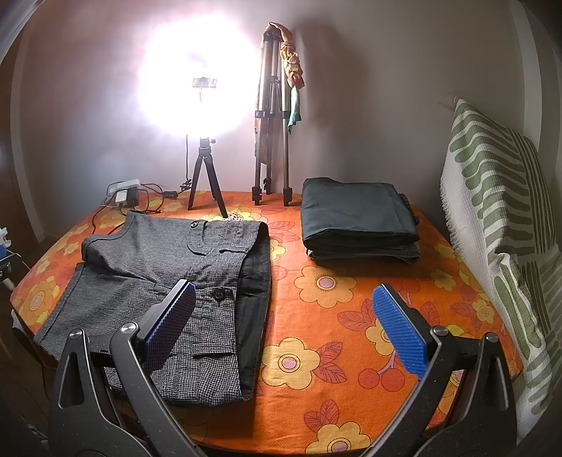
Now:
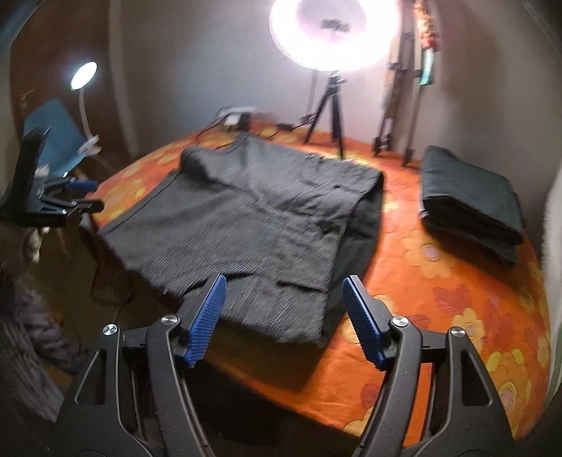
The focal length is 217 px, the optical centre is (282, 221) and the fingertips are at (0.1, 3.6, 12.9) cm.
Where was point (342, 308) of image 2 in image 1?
[256, 361]
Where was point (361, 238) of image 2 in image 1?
[254, 295]
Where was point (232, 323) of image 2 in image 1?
[171, 400]
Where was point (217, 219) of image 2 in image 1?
[127, 309]
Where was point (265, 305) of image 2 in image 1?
[190, 379]
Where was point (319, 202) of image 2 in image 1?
[209, 272]
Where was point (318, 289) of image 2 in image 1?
[228, 353]
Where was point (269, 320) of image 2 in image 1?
[197, 390]
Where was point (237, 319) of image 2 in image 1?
[173, 396]
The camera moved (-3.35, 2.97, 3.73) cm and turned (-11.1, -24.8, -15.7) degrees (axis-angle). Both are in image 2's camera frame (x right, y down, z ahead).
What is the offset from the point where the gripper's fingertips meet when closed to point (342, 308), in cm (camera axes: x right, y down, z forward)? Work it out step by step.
In image 1: (256, 361)
Lens distortion: too large to triangulate
Estimated depth ≈ 21.6 cm
Right of the camera ≈ 6.6 cm
Down from the camera ≈ 9.5 cm
Offset = (right, down, depth) - fingertips = (6.6, 9.5, 21.6) - (0.1, 3.6, 12.9) = (6.5, 5.9, 8.7) cm
Between the fingers? no
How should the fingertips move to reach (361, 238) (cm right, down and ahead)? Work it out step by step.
In image 1: (254, 295)
Lens distortion: too large to triangulate
Estimated depth ≈ 28.8 cm
Right of the camera ≈ 11.0 cm
Down from the camera ≈ 2.4 cm
Offset = (right, down, depth) - fingertips = (11.0, 2.4, 28.8) - (0.1, 3.6, 12.9) = (10.9, -1.2, 15.9) cm
Between the fingers? no
